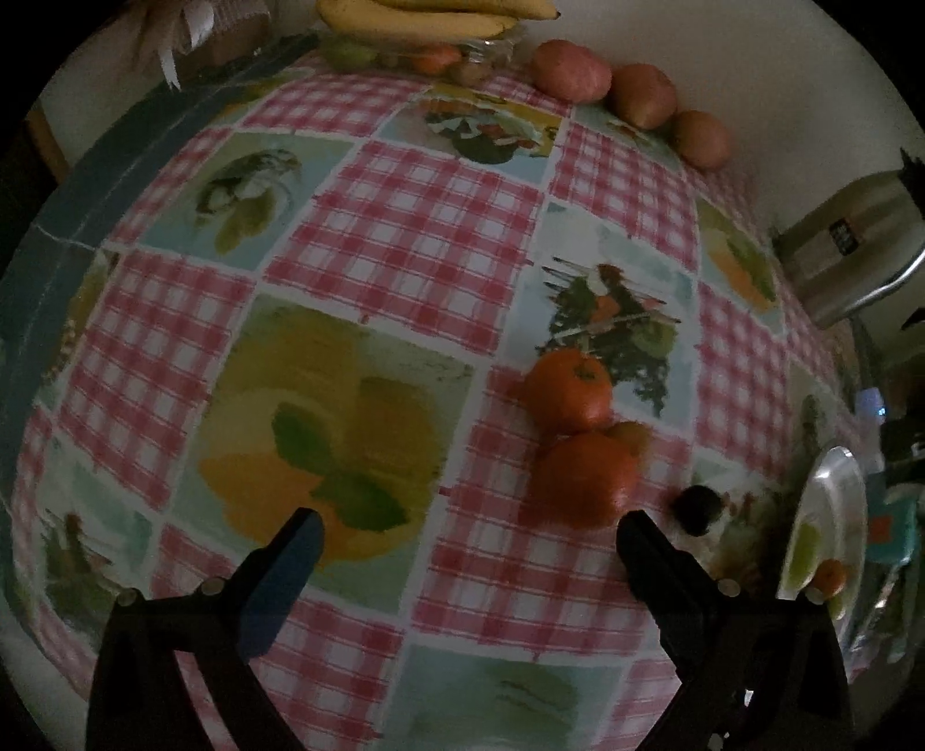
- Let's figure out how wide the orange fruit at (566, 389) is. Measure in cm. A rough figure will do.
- About 4 centimeters, judging by the image.
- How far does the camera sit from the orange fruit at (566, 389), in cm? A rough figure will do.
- The orange fruit at (566, 389) sits about 13 centimeters away.
